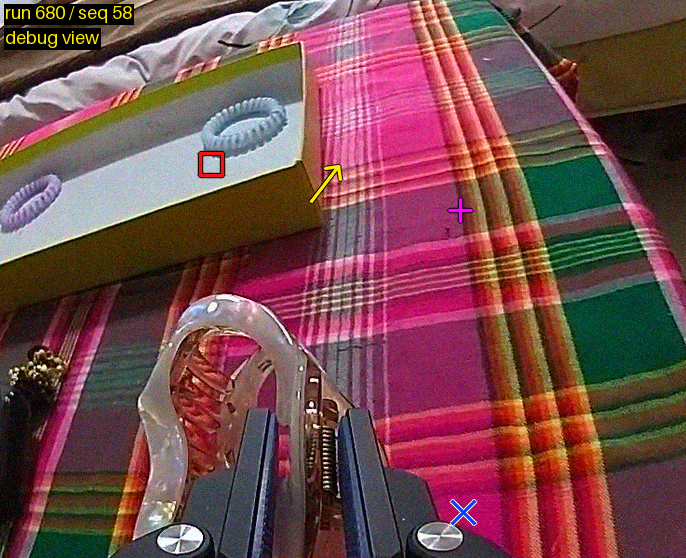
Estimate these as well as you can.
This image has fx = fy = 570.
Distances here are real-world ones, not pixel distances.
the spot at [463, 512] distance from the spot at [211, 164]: 0.245 m
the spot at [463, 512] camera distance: 0.148 m
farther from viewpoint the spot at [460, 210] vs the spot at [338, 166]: the spot at [338, 166]
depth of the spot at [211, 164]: 0.323 m
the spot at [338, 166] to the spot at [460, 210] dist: 0.077 m
